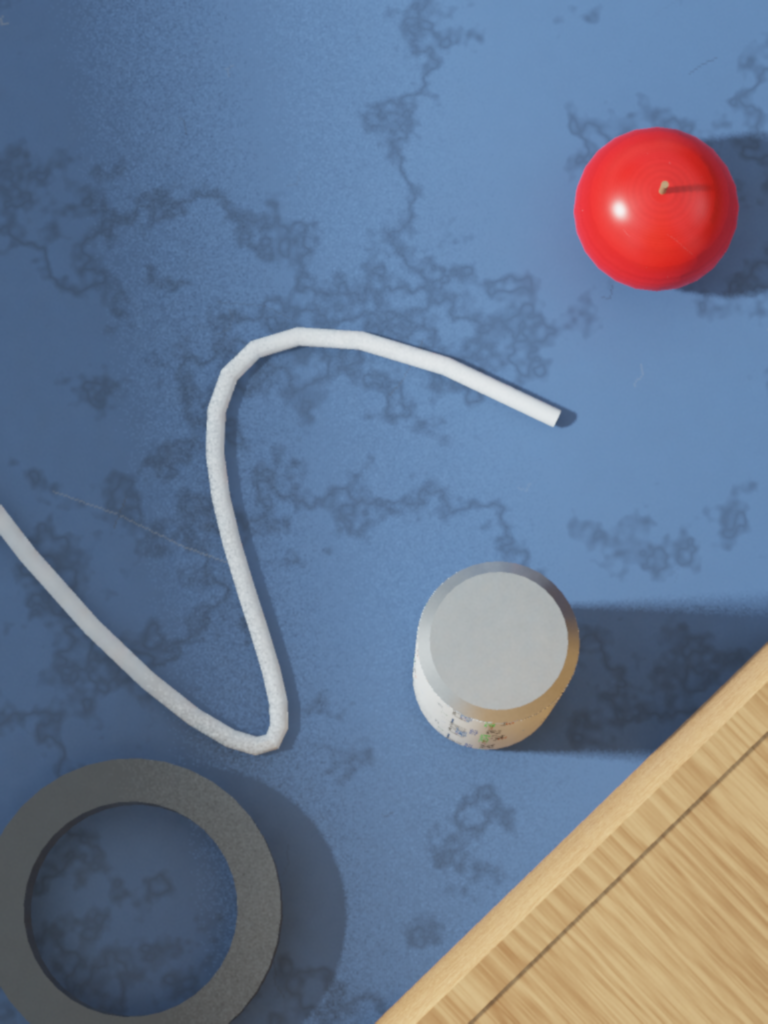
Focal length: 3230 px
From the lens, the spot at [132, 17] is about 1217 mm away.
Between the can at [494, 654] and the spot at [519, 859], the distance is 148 mm.
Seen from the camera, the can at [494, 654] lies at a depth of 1049 mm.
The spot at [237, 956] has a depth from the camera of 1144 mm.
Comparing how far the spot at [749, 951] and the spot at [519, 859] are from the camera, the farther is the spot at [519, 859].
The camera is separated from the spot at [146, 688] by 1176 mm.
